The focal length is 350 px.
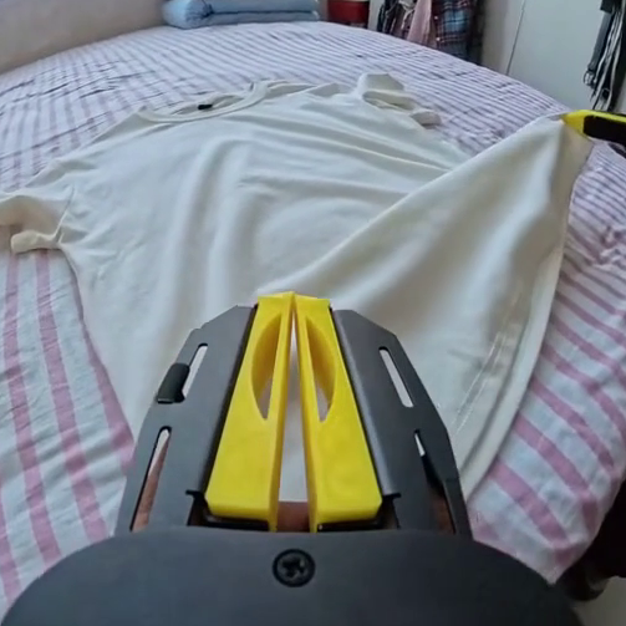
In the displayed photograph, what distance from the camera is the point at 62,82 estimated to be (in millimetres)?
556

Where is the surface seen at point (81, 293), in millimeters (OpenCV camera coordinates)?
(-166, -13, 217)

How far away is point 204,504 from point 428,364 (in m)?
0.16

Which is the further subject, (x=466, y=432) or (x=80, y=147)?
(x=80, y=147)

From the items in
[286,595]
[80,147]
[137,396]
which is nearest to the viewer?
[286,595]

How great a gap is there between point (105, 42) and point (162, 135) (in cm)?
102.0

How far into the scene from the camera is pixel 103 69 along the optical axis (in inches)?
23.43

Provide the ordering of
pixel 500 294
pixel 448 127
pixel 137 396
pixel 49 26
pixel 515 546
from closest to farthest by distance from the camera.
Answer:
pixel 515 546
pixel 137 396
pixel 500 294
pixel 448 127
pixel 49 26

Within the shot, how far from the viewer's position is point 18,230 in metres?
0.26

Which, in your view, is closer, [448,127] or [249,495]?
[249,495]

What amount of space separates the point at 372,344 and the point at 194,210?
224 mm

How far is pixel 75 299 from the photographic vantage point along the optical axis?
217mm

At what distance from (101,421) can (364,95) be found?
0.48 metres

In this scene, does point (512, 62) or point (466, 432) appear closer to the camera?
point (466, 432)

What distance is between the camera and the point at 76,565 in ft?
0.14

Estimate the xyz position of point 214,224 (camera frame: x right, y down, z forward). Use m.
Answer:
(-0.076, -0.069, 0.260)

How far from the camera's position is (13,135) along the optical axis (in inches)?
15.61

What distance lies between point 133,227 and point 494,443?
0.29 m

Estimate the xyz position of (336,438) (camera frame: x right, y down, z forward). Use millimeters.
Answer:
(6, 28, 75)

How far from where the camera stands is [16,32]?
2.401 ft

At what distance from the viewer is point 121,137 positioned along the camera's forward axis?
367 mm

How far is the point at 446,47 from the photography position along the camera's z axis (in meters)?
1.07

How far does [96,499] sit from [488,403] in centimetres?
21.3
